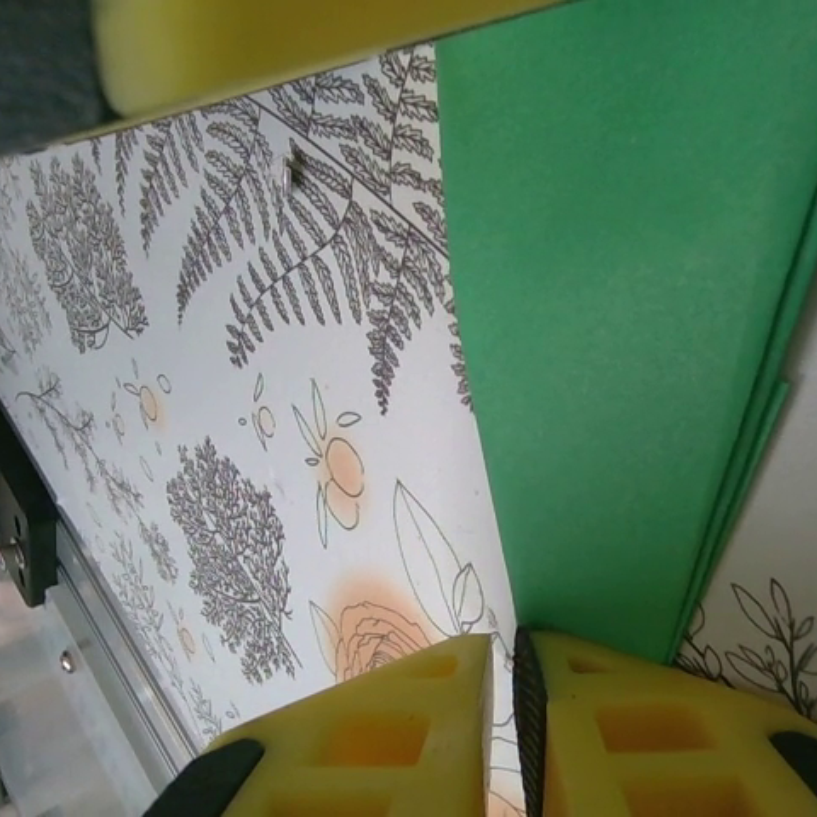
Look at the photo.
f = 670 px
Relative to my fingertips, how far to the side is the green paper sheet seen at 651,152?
Right 0.5 inches
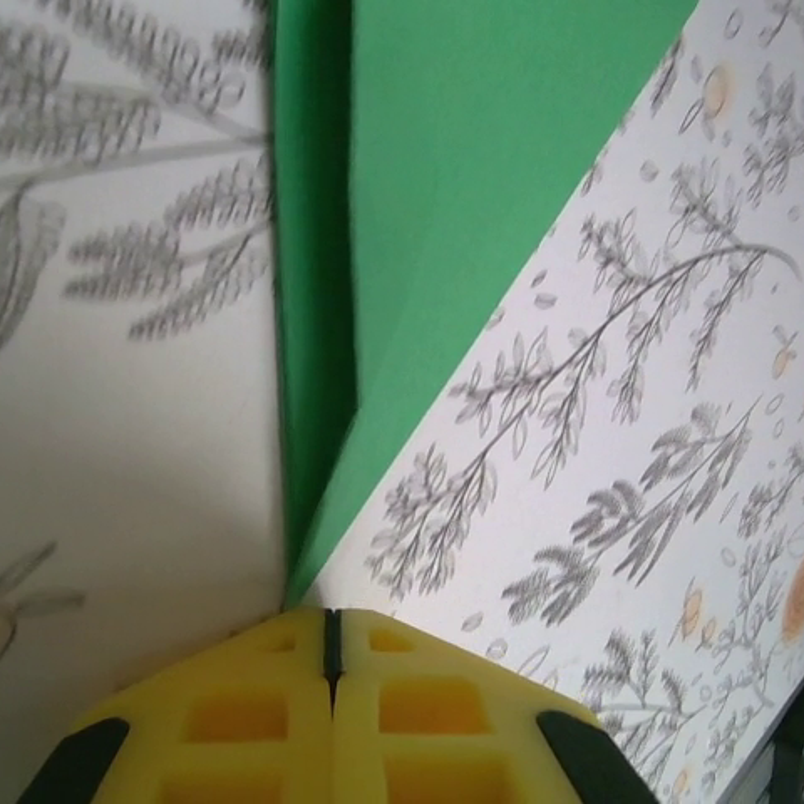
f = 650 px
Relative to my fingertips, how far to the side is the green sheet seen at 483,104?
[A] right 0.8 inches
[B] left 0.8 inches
[A] right 0.8 inches
